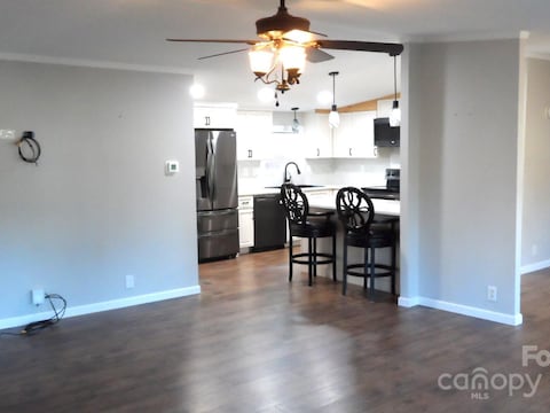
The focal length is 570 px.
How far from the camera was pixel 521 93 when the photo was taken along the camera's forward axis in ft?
14.7

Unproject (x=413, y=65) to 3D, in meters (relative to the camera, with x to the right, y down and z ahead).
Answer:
(1.19, -1.21, 4.92)

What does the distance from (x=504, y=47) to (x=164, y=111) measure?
306 cm

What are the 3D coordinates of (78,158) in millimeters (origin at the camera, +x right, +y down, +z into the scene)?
(-1735, -420, 5012)

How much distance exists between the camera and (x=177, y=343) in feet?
14.1

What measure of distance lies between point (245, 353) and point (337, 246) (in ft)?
7.98

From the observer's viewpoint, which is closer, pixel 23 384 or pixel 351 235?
pixel 23 384

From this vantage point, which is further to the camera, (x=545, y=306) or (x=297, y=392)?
(x=545, y=306)

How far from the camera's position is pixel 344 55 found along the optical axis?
5322 millimetres

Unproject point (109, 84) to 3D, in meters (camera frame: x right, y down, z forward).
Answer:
(-1.50, -1.10, 5.14)

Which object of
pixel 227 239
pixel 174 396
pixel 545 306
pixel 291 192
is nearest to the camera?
pixel 174 396

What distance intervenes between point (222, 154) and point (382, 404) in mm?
4808

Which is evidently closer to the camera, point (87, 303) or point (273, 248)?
point (87, 303)

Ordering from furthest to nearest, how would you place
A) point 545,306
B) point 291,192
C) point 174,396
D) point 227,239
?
point 227,239 → point 291,192 → point 545,306 → point 174,396

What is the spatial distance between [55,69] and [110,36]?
100 cm

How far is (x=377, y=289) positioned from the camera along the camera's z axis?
5729 mm

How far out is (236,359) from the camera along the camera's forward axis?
3.93 meters

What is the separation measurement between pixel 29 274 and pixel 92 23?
88.9 inches

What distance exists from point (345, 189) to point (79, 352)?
2.67 metres

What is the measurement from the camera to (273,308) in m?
5.19

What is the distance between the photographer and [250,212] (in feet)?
26.2

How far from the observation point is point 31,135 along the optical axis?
4738mm

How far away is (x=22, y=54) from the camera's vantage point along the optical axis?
4613mm
